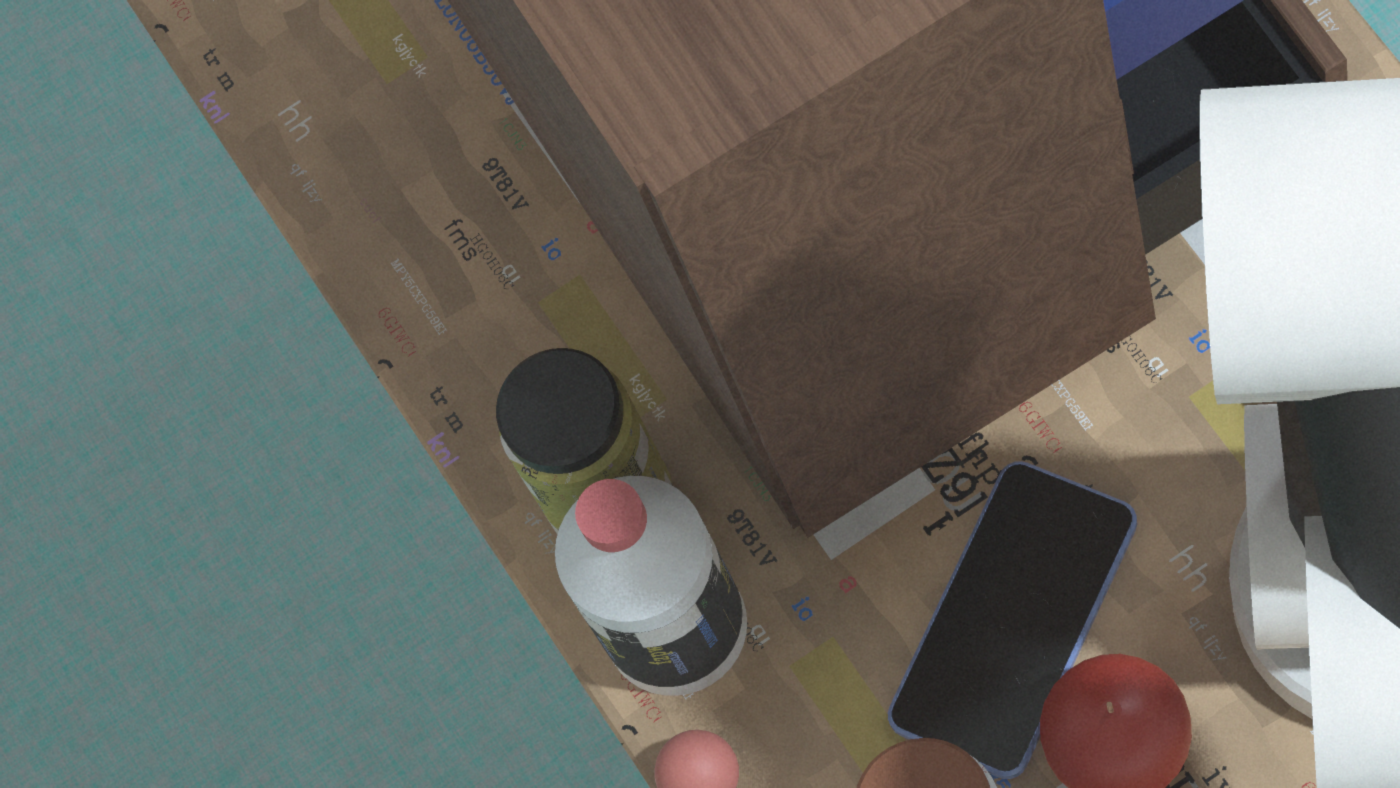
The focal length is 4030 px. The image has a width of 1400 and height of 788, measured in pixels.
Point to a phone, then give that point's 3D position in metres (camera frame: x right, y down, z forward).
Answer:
[1013, 616], at (0.148, 0.105, 1.905)

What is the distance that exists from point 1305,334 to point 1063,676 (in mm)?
518

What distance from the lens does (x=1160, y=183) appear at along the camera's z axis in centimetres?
188.6

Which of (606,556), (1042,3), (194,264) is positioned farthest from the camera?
(194,264)

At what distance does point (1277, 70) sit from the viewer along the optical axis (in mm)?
1926

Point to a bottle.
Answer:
[651,584]

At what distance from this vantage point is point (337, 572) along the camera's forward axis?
2934 millimetres

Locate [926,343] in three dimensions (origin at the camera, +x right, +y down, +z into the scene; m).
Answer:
(0.102, -0.023, 1.823)

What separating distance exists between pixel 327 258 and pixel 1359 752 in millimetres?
755

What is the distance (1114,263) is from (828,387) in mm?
159

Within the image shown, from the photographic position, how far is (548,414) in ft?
6.038

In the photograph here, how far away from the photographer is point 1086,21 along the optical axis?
163.2 cm

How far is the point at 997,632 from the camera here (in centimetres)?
190.4

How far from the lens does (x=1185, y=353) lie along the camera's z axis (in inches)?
76.58

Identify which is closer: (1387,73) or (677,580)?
(677,580)

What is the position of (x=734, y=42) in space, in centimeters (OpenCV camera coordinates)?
(1.3, -13.7, 157.1)

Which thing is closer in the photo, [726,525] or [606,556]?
[606,556]

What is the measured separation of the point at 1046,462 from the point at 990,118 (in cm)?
31.8

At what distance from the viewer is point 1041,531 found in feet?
6.291
